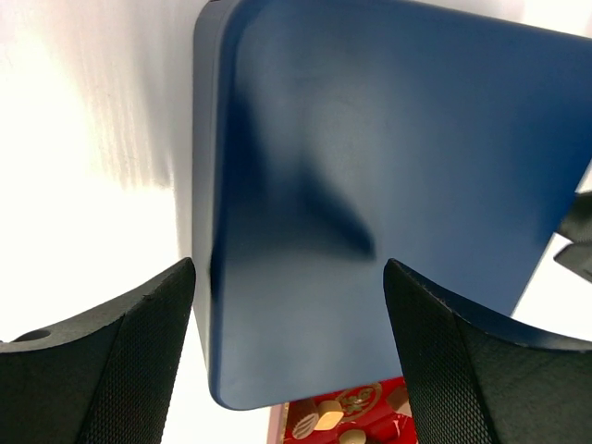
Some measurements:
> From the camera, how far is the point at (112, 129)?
~15.6 cm
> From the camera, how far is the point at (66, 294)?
~18.4 cm
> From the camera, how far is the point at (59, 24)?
~13.3 cm
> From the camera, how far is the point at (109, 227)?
~17.5 cm
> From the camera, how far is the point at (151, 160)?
~16.8 cm
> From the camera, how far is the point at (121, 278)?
~19.1 cm
